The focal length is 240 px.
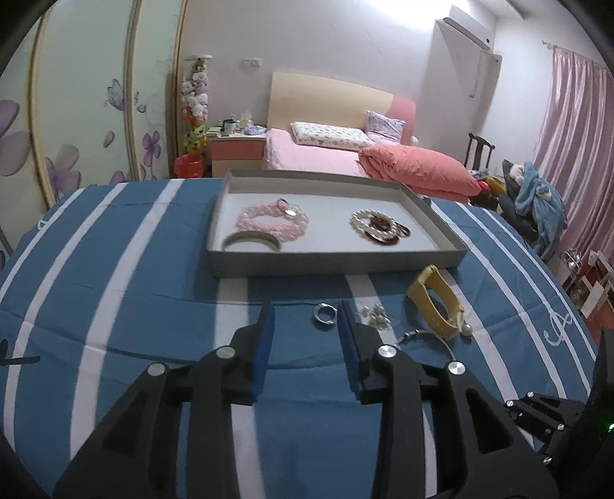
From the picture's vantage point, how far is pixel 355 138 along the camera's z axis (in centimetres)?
174.7

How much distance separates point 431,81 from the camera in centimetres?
179.9

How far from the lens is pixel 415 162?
3.733ft

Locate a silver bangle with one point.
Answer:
[251, 236]

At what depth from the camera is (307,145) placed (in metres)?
1.68

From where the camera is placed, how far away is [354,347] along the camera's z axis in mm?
80

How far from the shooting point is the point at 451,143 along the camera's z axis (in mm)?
2308

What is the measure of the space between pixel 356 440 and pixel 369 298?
5.53 inches

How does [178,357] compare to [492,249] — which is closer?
[178,357]

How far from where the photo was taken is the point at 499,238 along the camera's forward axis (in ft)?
1.36

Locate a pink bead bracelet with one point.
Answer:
(274, 217)

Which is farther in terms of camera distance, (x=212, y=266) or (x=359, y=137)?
(x=359, y=137)

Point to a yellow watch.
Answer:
(435, 303)

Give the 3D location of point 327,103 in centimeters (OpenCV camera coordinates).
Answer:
(18.7, -134.3, 184.0)

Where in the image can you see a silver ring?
(325, 314)

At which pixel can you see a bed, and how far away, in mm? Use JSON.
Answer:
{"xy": [345, 153], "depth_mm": 1666}

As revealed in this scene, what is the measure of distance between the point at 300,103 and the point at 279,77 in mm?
310

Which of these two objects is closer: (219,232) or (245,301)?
(245,301)

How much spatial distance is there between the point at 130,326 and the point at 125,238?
0.14 meters

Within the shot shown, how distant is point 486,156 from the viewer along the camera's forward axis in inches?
80.27

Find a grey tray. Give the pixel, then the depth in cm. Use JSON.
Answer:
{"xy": [334, 265], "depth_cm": 23.7}

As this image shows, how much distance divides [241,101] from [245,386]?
2.25 m

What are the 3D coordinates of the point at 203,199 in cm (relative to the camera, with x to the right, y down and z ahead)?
(-16.0, -7.9, 33.4)
